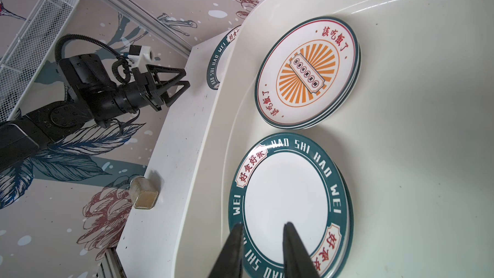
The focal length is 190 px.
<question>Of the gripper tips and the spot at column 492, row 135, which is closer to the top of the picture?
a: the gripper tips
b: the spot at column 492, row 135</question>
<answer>b: the spot at column 492, row 135</answer>
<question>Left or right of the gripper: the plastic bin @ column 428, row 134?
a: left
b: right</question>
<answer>b: right</answer>
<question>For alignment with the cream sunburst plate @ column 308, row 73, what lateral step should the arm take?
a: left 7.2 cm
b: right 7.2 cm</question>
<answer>b: right 7.2 cm</answer>
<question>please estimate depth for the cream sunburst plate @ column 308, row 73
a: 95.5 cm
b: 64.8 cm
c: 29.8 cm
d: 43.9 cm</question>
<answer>c: 29.8 cm</answer>
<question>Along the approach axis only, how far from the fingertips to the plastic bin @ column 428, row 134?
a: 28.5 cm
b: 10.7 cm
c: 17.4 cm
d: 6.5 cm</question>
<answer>b: 10.7 cm</answer>
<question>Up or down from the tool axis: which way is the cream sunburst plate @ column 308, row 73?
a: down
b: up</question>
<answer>b: up</answer>
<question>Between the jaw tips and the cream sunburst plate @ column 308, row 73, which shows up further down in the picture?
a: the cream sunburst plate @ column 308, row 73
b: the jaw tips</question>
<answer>b: the jaw tips</answer>
